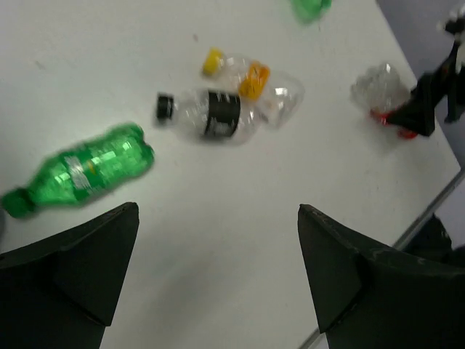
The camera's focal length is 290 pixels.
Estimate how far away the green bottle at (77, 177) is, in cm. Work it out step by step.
Real span ≈ 5.6 cm
Endpoints: (64, 150), (87, 199)
Span in the image = √((87 − 64)² + (199 − 150)²) = 54 px
Depth = focal length × real span ÷ span in the image = 290 × 5.6 ÷ 54 = 30.1 cm
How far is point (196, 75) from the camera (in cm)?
40.9
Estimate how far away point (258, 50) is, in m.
0.451
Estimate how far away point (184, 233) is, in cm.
38.7
